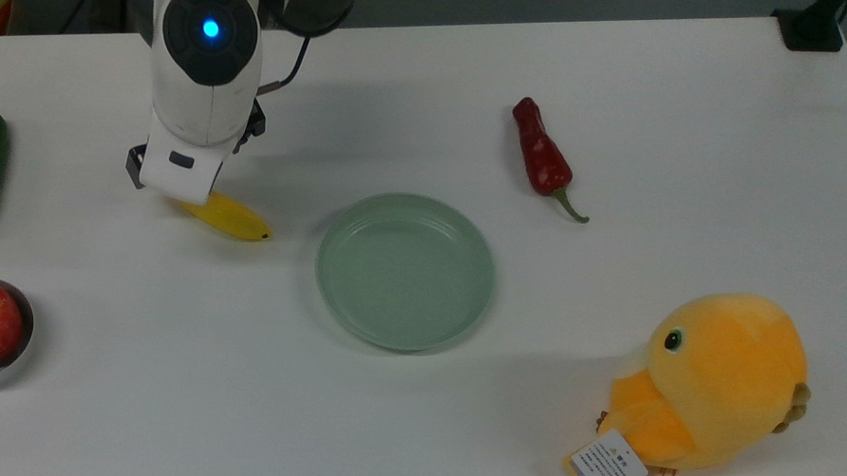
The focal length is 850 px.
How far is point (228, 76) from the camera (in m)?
0.619
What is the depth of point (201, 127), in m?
0.692
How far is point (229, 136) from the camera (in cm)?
73.4
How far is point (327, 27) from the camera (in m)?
0.700
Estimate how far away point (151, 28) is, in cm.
66.9
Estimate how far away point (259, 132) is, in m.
0.909
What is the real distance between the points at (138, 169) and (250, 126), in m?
0.124
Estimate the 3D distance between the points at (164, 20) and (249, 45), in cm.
6.4
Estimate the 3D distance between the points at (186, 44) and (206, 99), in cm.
4.3
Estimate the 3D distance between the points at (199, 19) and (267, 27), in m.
0.109
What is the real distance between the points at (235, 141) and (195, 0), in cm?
16.1
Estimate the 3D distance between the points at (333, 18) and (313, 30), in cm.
2.1
